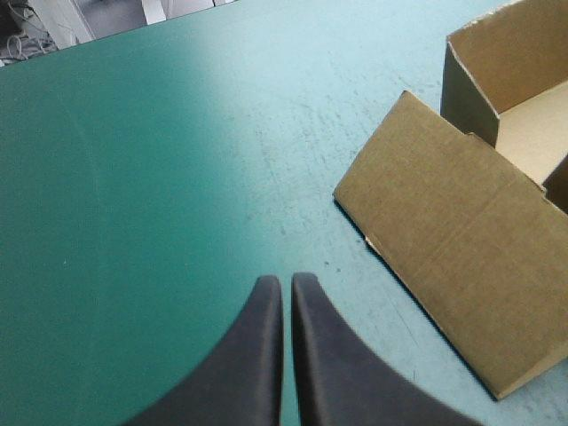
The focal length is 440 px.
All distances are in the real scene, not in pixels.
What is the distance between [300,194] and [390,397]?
0.31 m

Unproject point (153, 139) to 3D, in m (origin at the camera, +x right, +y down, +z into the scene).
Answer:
(-0.129, -0.052, 0.447)

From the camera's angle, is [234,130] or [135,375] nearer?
[135,375]

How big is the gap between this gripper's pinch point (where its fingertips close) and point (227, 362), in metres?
0.04

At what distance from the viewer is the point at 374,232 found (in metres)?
0.32

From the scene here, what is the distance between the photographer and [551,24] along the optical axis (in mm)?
333

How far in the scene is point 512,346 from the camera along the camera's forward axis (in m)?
0.24

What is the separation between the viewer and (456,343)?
0.881 feet

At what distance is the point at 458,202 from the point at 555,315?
8.0 centimetres

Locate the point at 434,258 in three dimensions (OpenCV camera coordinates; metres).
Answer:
(0.099, 0.044, 0.285)

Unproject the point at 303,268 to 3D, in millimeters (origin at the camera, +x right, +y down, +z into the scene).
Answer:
(16, 57, 323)

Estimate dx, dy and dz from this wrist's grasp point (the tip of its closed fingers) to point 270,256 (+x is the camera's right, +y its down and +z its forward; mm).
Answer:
(-10, 19, 214)

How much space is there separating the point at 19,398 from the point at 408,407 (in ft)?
1.05

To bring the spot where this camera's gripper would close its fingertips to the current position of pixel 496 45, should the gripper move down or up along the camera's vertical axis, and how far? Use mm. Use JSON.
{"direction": "up", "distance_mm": 138}

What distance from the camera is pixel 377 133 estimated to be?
327 millimetres

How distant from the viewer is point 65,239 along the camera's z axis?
0.38 m

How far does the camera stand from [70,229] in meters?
0.39

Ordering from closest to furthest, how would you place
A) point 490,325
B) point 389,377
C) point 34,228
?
1. point 389,377
2. point 490,325
3. point 34,228

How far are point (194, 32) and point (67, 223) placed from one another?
0.999ft

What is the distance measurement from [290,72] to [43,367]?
35.5 cm

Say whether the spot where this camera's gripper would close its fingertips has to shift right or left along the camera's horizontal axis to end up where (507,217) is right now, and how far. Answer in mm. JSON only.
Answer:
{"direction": "right", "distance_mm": 129}

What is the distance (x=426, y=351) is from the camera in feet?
0.89

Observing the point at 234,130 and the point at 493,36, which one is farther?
the point at 234,130

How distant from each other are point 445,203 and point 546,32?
0.17m

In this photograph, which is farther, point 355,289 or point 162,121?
point 162,121

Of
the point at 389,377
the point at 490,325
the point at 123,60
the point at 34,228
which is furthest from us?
the point at 123,60

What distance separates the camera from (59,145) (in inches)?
18.23
